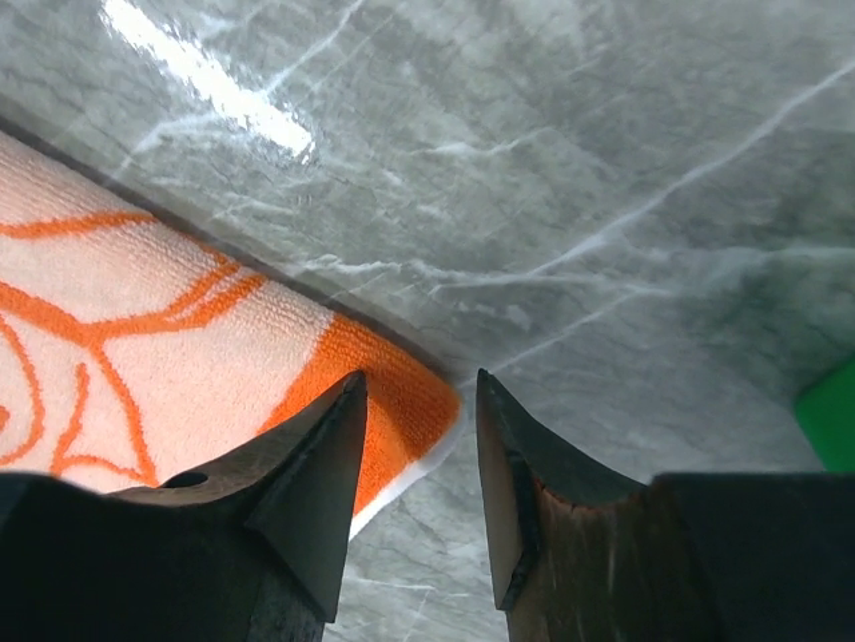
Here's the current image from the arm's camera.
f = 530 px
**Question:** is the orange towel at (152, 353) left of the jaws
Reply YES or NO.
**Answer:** YES.

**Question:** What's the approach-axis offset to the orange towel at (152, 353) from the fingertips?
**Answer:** Close to 12 mm.

